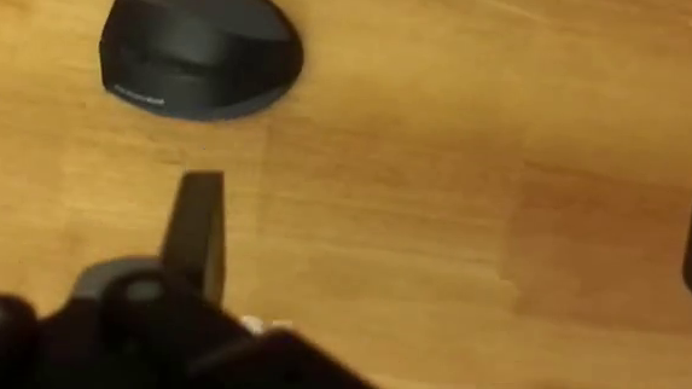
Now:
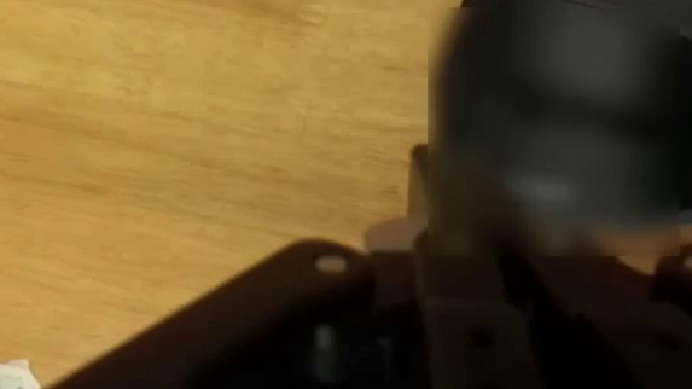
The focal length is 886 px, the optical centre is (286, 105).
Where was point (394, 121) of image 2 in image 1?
[82, 66]
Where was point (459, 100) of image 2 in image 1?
[109, 55]
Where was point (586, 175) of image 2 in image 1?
[169, 93]
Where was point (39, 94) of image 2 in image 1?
out of view
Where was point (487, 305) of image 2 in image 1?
on the gripper
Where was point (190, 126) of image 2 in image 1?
out of view
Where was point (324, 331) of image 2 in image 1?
on the gripper
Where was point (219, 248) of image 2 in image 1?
out of view
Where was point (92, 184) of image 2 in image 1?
out of view
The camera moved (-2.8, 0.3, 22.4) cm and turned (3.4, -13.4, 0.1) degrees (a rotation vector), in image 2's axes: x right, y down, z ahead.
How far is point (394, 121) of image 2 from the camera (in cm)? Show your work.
Same point in image 1: (82, 66)
Lens distortion: small
Corrected for the turn = (82, 66) rotated by (-3.4, 13.4, -0.1) degrees = (293, 119)
Parallax in x = 293 − 394 = -101 px
Pixels from centre = 293 − 286 = 7 px
Depth = (focal length × move right − pixels from centre × move ahead) ÷ parallax = (886 × (-2.8) − 7 × 22.4) ÷ (-101) = (-2480.8 − 156.8) ÷ (-101) = -2637.6 ÷ (-101) = 26.1 cm
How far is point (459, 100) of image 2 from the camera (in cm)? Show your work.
Same point in image 1: (109, 55)
Lens distortion: small
Corrected for the turn = (109, 55) rotated by (-3.4, 13.4, -0.1) degrees = (319, 108)
Parallax in x = 319 − 459 = -140 px
Pixels from centre = 319 − 286 = 33 px
Depth = (focal length × move right − pixels from centre × move ahead) ÷ parallax = (886 × (-2.8) − 33 × 22.4) ÷ (-140) = (-2480.8 − 739.2) ÷ (-140) = -3220 ÷ (-140) = 23.0 cm
